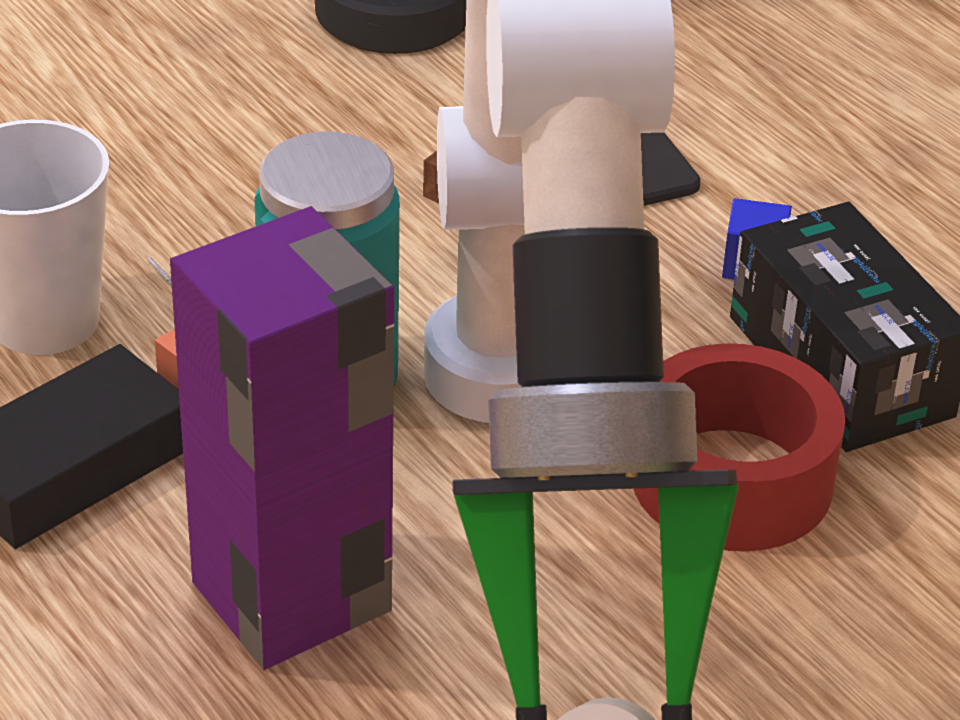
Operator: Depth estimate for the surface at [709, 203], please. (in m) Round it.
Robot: 1.4 metres.
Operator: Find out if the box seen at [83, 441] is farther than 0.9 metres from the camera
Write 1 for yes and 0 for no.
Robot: 1
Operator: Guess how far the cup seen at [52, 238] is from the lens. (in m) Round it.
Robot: 1.2 metres.
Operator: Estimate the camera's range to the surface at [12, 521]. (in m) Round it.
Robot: 1.2 metres.
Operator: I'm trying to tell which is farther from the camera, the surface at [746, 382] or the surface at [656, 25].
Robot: The surface at [746, 382].
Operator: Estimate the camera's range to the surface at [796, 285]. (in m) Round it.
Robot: 1.3 metres.
